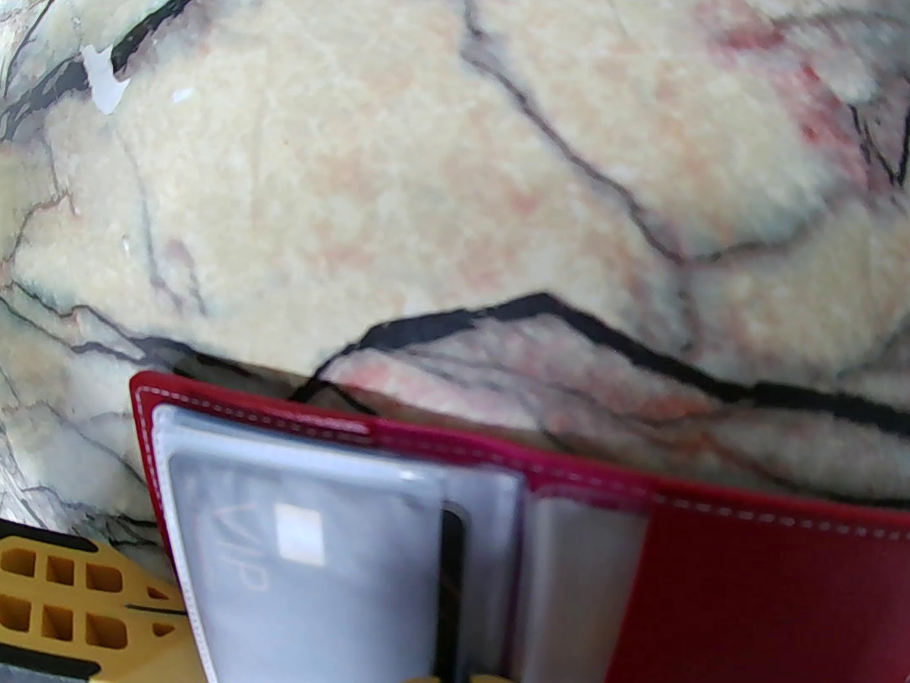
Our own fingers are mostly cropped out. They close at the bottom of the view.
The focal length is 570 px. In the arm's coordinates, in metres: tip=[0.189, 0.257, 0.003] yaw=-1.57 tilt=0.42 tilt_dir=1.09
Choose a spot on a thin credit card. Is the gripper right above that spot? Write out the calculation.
Thin credit card: at (449, 577)
Spot straight below the gripper: (472, 653)
Offset right in the image ~ -0.002 m
Offset up in the image ~ 0.020 m
Image right, in the arm's axes = (cos(yaw), sin(yaw)) = (cos(-1.57), sin(-1.57)) = (0.001, -1.000)
Image up, in the arm's axes = (-sin(yaw), cos(yaw)) = (1.000, 0.001)
Move = offset right * image right + offset up * image up = -0.002 * (0.001, -1.000) + 0.020 * (1.000, 0.001) = (0.020, 0.002) m
Goal = tip + move = (0.189, 0.257) + (0.020, 0.002) = (0.209, 0.259) m
Distance to move = sqrt(0.020**2 + 0.002**2) = 0.02010 m
Lined up (within 0.02 m)? 0.02010 >= 0.02, so no
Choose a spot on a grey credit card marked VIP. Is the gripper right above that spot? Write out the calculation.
Grey credit card marked VIP: at (310, 577)
Spot straight below the gripper: (472, 653)
Offset right in the image ~ -0.027 m
Offset up in the image ~ 0.014 m
Image right, in the arm's axes = (cos(yaw), sin(yaw)) = (cos(-1.57), sin(-1.57)) = (0.001, -1.000)
Image up, in the arm's axes = (-sin(yaw), cos(yaw)) = (1.000, 0.001)
Move = offset right * image right + offset up * image up = -0.027 * (0.001, -1.000) + 0.014 * (1.000, 0.001) = (0.014, 0.027) m
Goal = tip + move = (0.189, 0.257) + (0.014, 0.027) = (0.203, 0.284) m
Distance to move = sqrt(0.014**2 + 0.027**2) = 0.030 m
Lined up (within 0.02 m)? 0.030 >= 0.02, so no
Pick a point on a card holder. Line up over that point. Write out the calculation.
Card holder: at (772, 611)
Spot straight below the gripper: (472, 653)
Offset right in the image ~ 0.048 m
Offset up in the image ~ 0.020 m
Image right, in the arm's axes = (cos(yaw), sin(yaw)) = (cos(-1.57), sin(-1.57)) = (0.001, -1.000)
Image up, in the arm's axes = (-sin(yaw), cos(yaw)) = (1.000, 0.001)
Move = offset right * image right + offset up * image up = 0.048 * (0.001, -1.000) + 0.020 * (1.000, 0.001) = (0.020, -0.048) m
Goal = tip + move = (0.189, 0.257) + (0.020, -0.048) = (0.209, 0.209) m
Distance to move = sqrt(0.020**2 + (-0.048)**2) = 0.052 m
Lined up to begin with (within 0.02 m)? 0.052 >= 0.02, so no
